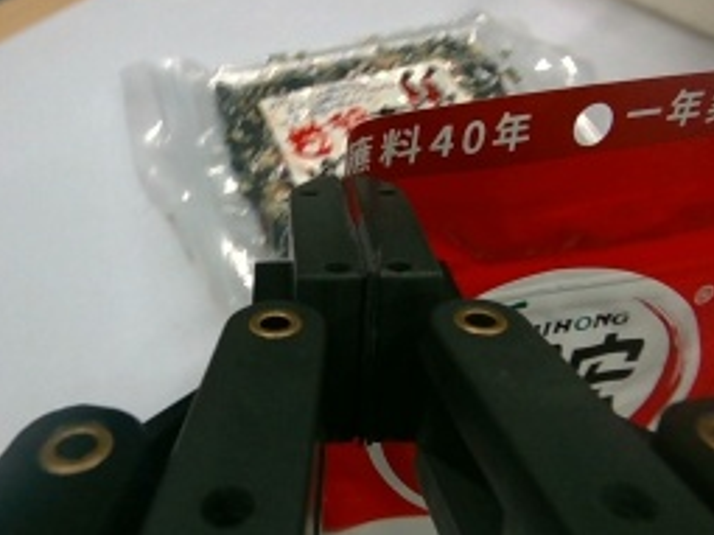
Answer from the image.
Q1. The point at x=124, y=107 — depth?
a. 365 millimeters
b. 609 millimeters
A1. a

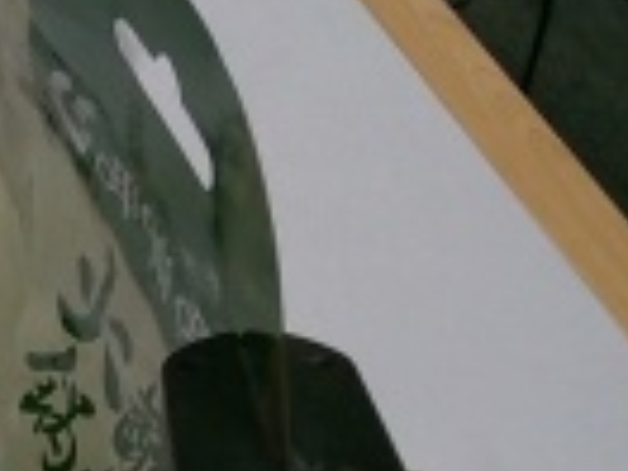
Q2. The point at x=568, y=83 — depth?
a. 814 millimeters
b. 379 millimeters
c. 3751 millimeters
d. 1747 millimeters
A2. d

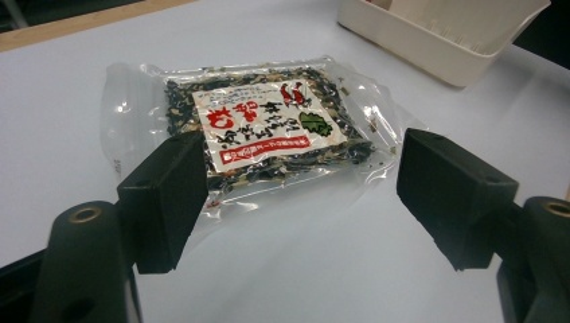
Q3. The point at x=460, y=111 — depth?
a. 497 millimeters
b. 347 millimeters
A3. b

